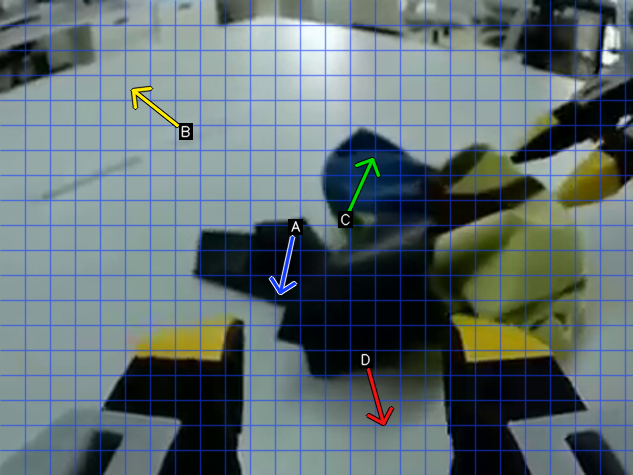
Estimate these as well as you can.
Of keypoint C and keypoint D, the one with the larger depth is keypoint C.
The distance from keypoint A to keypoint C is 4.6 in.
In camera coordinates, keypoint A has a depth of 10.7 in.
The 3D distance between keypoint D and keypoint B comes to 24.7 in.
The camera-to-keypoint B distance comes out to 24.1 in.
